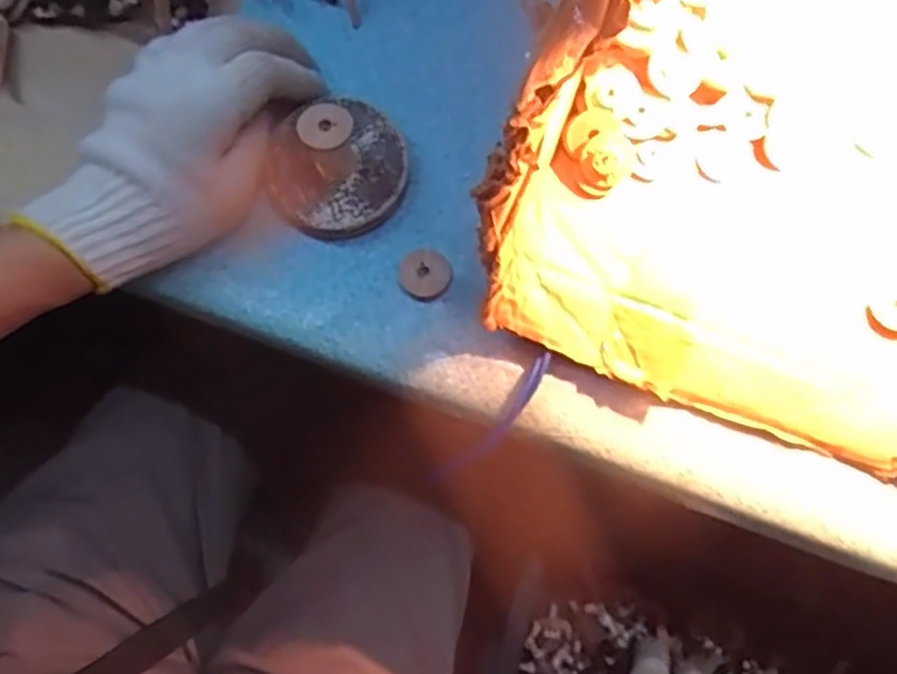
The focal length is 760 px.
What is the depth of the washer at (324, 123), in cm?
39.1
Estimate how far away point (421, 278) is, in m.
0.414
